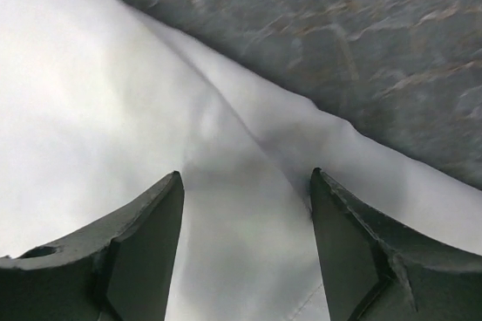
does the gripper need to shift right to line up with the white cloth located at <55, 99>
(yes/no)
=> no
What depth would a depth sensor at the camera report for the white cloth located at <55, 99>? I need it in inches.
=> 6
